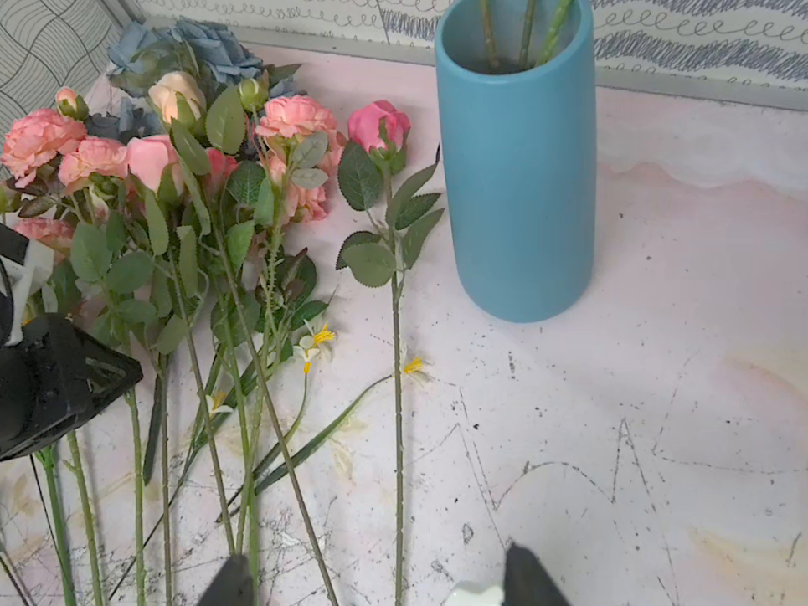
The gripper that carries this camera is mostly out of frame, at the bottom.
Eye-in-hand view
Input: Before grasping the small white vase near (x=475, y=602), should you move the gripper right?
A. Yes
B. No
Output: A
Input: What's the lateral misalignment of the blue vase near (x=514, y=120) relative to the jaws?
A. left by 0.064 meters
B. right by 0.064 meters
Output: B
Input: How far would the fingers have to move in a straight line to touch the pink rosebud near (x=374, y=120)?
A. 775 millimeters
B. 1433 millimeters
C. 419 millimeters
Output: C
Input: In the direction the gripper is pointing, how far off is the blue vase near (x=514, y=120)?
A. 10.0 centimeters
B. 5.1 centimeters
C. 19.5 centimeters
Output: C
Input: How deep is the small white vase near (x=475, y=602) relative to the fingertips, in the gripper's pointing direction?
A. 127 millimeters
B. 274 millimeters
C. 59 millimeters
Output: C
